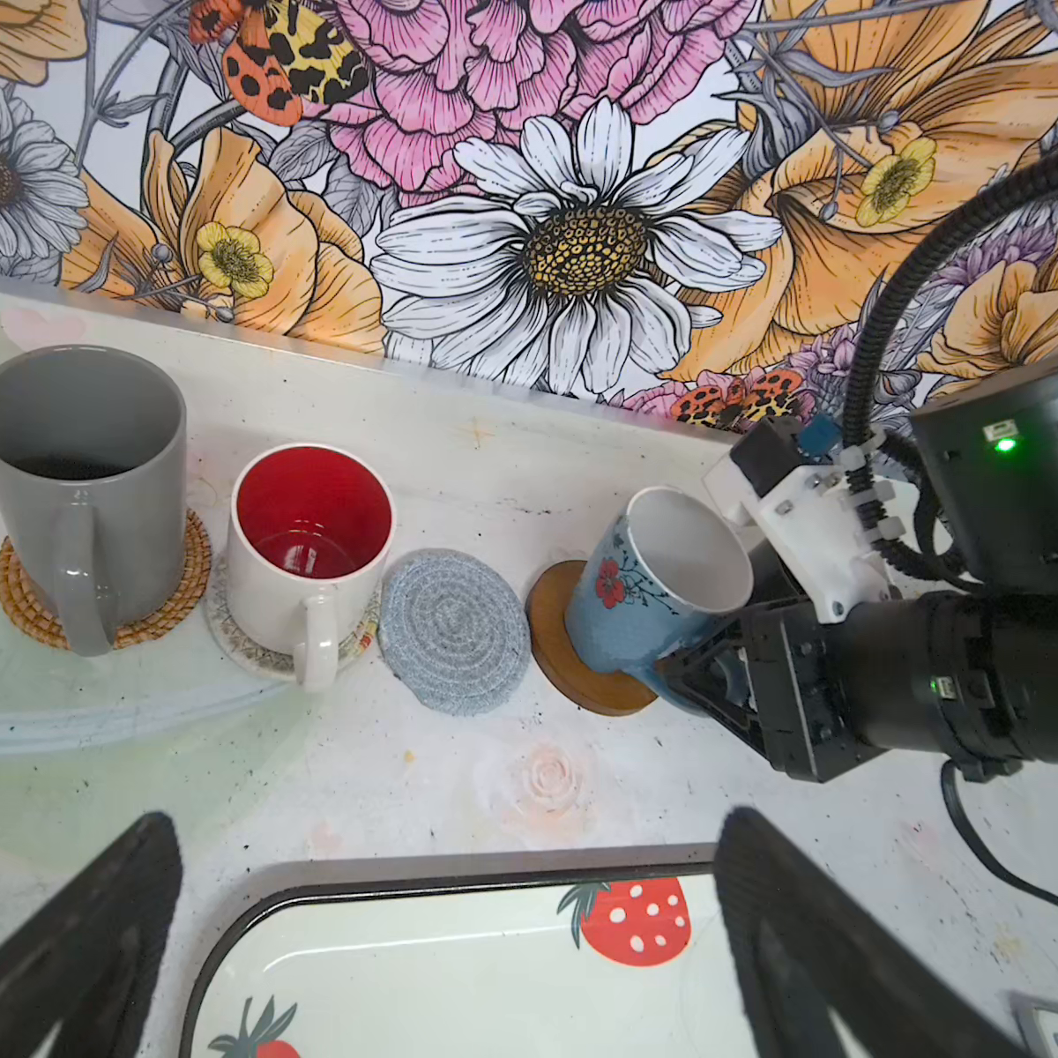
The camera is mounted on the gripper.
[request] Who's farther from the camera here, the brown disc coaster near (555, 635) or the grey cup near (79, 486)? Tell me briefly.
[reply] My answer is the brown disc coaster.
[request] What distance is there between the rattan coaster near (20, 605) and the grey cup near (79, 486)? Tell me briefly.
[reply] Roughly 124 mm.
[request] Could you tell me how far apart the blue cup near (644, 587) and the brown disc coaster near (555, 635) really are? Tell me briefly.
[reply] They're about 97 mm apart.
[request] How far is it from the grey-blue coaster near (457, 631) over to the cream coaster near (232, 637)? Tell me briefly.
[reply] About 137 mm, straight-line.
